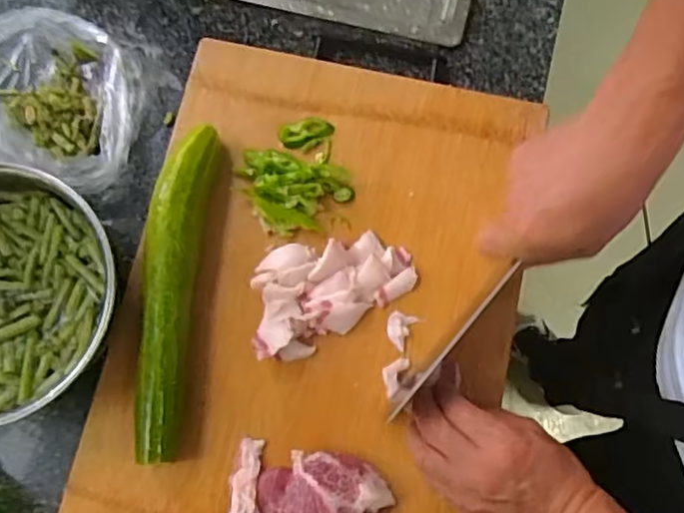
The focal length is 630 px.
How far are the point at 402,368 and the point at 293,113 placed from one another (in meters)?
0.24

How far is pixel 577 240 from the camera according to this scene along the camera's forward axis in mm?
408

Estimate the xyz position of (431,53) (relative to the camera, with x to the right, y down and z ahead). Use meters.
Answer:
(0.083, -0.186, 0.585)

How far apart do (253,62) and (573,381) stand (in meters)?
0.90

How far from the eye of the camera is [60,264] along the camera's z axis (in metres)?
0.49

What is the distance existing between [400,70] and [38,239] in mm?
340

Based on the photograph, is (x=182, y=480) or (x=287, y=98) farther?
(x=287, y=98)

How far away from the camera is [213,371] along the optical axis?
1.662 feet

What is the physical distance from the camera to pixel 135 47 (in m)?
0.60

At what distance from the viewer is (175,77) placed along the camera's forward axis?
588mm

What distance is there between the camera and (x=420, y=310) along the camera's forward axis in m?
0.51

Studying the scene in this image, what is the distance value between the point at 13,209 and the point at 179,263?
0.467ft

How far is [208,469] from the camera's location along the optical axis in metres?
0.49

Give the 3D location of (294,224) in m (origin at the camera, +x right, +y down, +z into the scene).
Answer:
(-0.039, -0.027, 0.524)

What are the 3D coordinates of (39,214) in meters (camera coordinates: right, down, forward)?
(-0.238, -0.033, 0.507)

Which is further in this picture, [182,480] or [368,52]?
[368,52]

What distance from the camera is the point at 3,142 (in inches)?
20.40

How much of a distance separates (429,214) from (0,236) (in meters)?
0.34

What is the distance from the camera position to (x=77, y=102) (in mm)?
573

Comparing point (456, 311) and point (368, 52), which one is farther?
point (368, 52)

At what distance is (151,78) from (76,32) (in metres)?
0.08
